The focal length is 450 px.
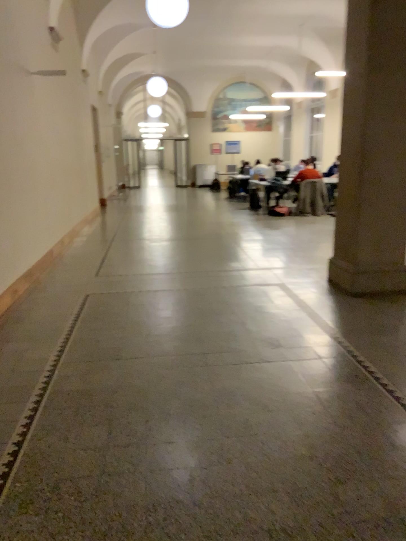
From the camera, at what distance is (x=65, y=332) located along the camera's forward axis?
145 inches

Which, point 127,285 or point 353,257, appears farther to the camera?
point 127,285

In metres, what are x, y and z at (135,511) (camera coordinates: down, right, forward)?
(0.99, -0.27, 1.82)

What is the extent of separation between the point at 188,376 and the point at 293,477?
3.53 feet

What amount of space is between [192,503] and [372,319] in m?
2.56

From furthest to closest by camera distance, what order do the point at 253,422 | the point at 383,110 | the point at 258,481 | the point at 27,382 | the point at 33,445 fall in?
the point at 383,110
the point at 27,382
the point at 253,422
the point at 33,445
the point at 258,481

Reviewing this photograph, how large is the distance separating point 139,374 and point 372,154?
118 inches

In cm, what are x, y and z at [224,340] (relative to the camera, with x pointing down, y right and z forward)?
(58, 17, 349)

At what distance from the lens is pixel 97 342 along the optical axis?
347 cm

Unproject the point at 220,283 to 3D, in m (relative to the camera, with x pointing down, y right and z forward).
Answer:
(0.20, 0.19, 4.95)

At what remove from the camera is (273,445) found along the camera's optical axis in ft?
7.29

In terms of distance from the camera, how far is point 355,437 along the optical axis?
7.46 ft

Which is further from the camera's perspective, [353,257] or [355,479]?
[353,257]

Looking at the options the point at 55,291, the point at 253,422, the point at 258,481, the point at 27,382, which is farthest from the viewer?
the point at 55,291

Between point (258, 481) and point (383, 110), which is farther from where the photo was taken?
point (383, 110)

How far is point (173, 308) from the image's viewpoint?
4.20 m

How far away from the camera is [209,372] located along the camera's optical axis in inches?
117

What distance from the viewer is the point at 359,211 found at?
4.40m

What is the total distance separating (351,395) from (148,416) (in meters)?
1.19

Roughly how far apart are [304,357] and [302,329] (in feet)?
1.65

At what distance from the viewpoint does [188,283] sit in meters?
4.96

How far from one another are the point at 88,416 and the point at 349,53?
383 cm

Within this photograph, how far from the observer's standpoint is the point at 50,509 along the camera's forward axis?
1.85 metres
